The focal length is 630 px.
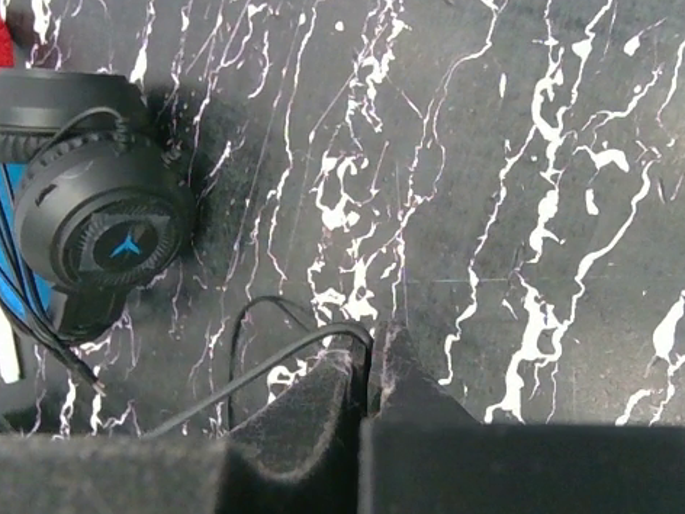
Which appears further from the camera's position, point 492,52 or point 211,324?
point 211,324

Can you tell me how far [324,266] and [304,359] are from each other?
59 millimetres

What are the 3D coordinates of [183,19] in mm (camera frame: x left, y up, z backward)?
(100, 152, -413)

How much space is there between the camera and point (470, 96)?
0.985 feet

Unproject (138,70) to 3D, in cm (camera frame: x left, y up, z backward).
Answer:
(13.7, 12.7, -44.3)

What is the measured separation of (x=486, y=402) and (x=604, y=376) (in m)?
0.061

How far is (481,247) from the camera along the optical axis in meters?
0.304

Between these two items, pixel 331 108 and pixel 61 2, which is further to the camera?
pixel 61 2

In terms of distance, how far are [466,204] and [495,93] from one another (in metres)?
0.054

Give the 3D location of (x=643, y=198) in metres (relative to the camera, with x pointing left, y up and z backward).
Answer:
(-0.129, 0.025, -0.257)

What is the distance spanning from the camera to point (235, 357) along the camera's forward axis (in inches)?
16.24

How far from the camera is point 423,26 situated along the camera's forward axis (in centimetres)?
31.3

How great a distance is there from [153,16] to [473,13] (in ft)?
0.769

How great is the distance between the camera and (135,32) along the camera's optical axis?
0.442m

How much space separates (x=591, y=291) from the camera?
27.4 cm

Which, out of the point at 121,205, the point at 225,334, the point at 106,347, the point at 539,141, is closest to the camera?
the point at 539,141

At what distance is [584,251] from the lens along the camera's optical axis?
0.899ft

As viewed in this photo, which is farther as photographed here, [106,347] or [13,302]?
[106,347]

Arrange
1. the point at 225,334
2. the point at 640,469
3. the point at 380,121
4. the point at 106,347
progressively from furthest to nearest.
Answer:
1. the point at 106,347
2. the point at 225,334
3. the point at 380,121
4. the point at 640,469

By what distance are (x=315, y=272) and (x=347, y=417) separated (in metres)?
0.282

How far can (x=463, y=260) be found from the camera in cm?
31.1

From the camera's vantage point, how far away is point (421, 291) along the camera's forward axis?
0.327 m

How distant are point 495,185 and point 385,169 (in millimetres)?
63
